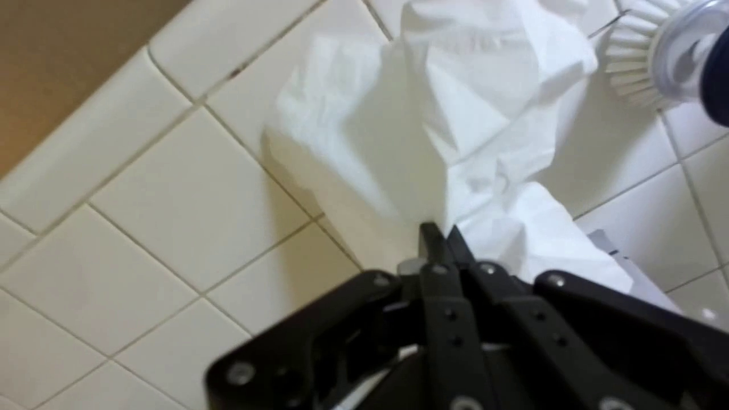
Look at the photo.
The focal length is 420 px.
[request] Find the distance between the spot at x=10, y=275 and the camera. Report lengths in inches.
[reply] 12.1 inches
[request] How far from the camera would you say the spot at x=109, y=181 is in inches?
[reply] 10.8 inches
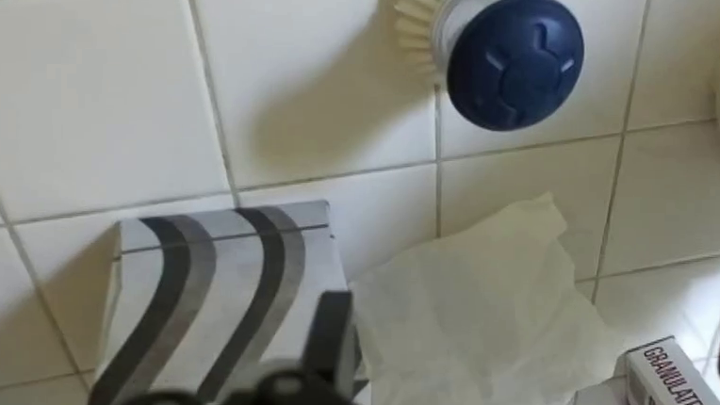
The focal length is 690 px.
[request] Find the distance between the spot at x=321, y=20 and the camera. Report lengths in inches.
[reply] 13.1 inches
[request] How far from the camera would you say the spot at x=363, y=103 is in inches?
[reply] 14.1 inches
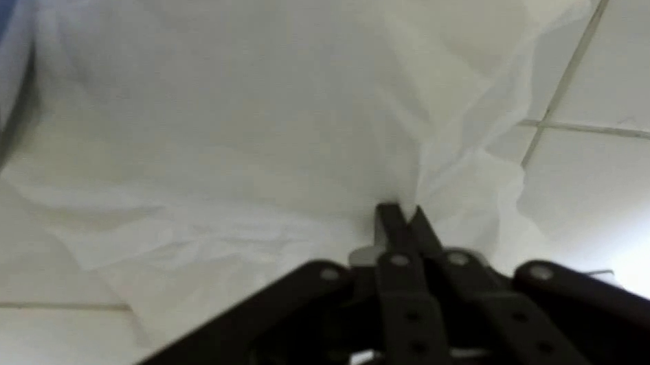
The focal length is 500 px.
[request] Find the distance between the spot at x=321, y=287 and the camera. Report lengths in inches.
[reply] 4.5 inches
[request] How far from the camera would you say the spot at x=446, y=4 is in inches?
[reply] 6.1 inches
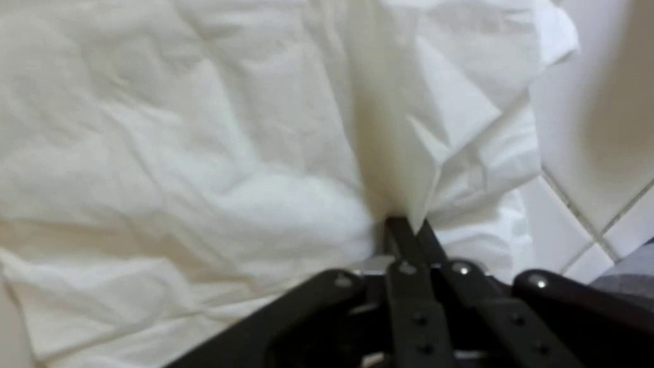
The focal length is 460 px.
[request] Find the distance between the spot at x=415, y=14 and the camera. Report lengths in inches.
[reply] 5.7 inches
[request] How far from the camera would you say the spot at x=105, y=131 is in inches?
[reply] 5.7 inches
